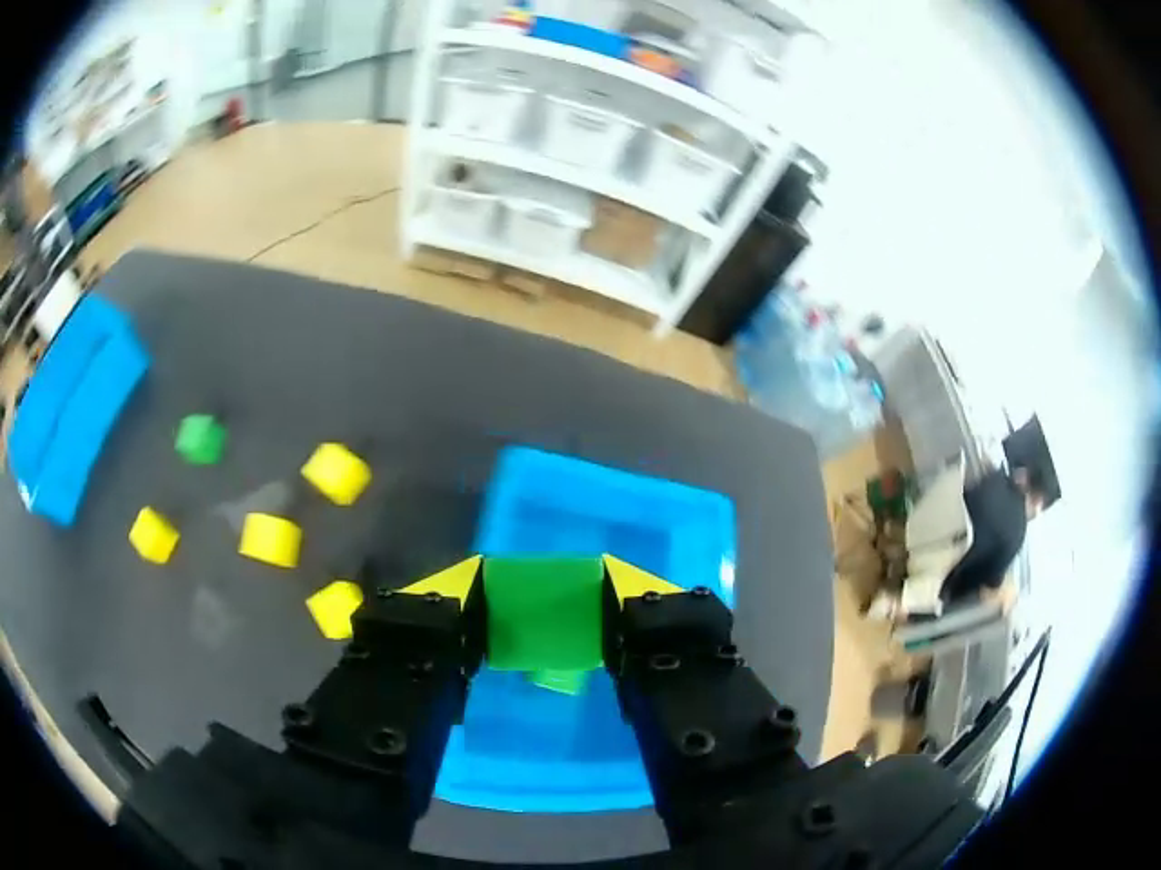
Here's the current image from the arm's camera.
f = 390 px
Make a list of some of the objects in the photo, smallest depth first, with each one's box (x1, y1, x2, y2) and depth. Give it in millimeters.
- yellow cube: [305, 580, 363, 640]; 194 mm
- blue plastic bin: [435, 448, 735, 812]; 198 mm
- yellow cube: [238, 513, 303, 567]; 199 mm
- yellow cube: [301, 442, 372, 506]; 240 mm
- white storage bin: [441, 78, 532, 141]; 883 mm
- white storage bin: [542, 96, 642, 172]; 920 mm
- white storage bin: [642, 130, 740, 214]; 978 mm
- white storage bin: [502, 183, 593, 257]; 1189 mm
- white storage bin: [430, 187, 499, 239]; 1206 mm
- cardboard box: [580, 198, 664, 268]; 1338 mm
- cardboard box: [412, 248, 497, 281]; 1397 mm
- white shelving unit: [399, 0, 796, 337]; 1447 mm
- cardboard box: [499, 268, 551, 299]; 1448 mm

